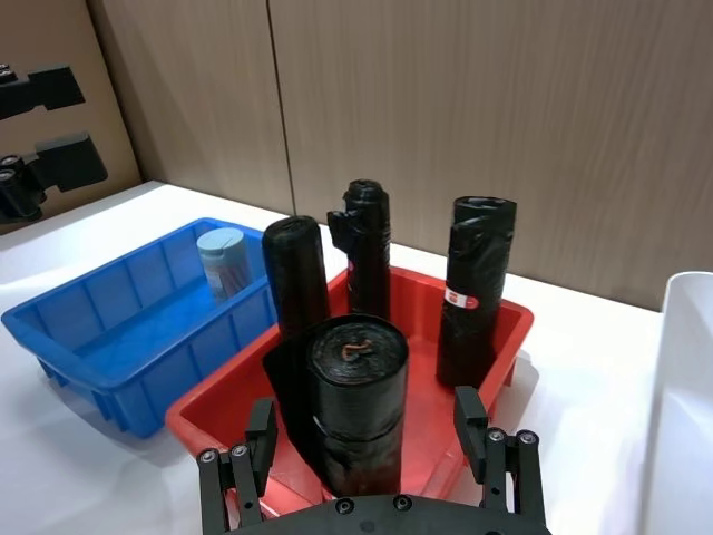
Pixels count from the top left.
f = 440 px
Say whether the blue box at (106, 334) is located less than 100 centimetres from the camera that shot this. yes
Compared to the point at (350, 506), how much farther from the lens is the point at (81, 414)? 26.6 centimetres
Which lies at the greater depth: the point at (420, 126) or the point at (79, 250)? the point at (79, 250)
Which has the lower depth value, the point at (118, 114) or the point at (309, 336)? the point at (309, 336)
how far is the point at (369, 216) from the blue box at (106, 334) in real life 31.3 centimetres
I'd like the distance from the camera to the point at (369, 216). 36.0 centimetres
